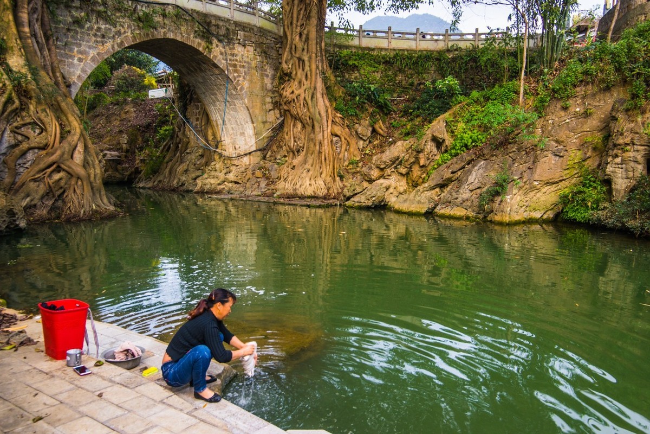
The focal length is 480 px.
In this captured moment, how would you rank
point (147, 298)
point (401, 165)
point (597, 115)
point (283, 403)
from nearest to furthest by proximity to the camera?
point (283, 403), point (147, 298), point (597, 115), point (401, 165)

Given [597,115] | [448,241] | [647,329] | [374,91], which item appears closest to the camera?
[647,329]

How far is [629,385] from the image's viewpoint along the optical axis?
4.32 meters

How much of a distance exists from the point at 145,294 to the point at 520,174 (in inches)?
428

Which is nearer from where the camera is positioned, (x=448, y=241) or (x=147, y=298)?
(x=147, y=298)

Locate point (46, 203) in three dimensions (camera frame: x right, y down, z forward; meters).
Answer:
(-7.22, -0.34, 12.49)

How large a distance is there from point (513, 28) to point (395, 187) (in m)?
7.62

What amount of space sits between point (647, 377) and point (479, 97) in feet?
44.8

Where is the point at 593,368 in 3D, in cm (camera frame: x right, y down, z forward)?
(260, 146, 465)

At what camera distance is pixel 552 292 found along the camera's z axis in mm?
6977

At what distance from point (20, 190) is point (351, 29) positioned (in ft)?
48.4

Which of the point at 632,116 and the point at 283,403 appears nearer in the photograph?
the point at 283,403

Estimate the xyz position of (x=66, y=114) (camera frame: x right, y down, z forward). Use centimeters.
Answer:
(-697, -275, 1297)

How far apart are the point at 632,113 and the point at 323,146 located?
31.7 feet

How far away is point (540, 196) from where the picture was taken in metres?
13.5

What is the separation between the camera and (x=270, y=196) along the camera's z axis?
60.7 ft

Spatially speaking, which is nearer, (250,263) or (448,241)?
(250,263)

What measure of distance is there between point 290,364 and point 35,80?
11.5 meters

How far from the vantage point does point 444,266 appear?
27.7 ft

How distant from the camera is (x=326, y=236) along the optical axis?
11.2 meters

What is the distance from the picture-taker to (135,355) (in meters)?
4.16

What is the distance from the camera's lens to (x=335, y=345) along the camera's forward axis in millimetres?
5141

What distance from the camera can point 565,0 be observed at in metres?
15.6
